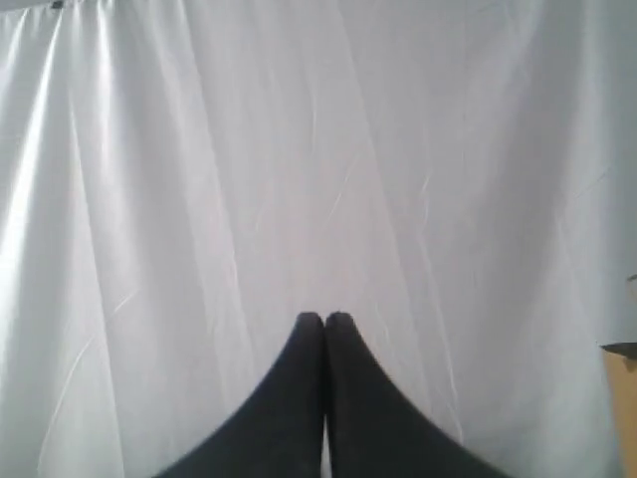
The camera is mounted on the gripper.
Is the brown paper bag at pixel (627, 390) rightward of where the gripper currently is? yep
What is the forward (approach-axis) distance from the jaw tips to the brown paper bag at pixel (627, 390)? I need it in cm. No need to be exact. 26 cm
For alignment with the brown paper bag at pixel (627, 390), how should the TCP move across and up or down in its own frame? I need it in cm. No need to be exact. 27 cm to the right; 23 cm down
